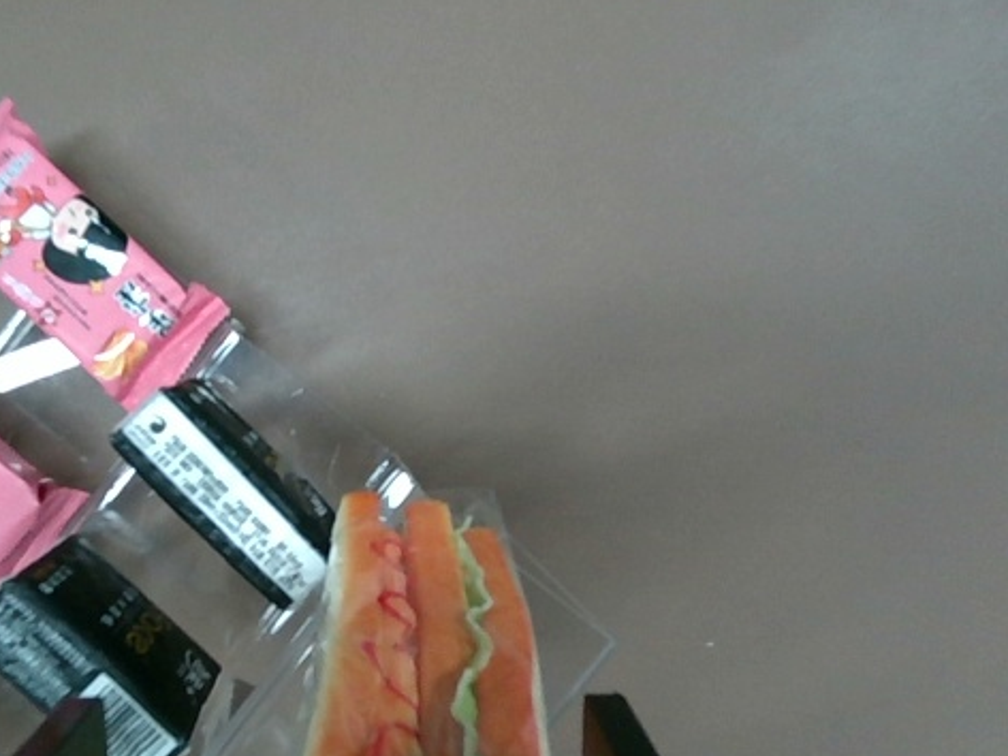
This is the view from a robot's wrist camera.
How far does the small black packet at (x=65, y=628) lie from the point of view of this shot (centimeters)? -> Around 24.1 cm.
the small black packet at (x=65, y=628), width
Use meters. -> Probably around 0.044 m.
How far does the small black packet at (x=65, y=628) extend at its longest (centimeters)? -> Probably 7.0 cm.
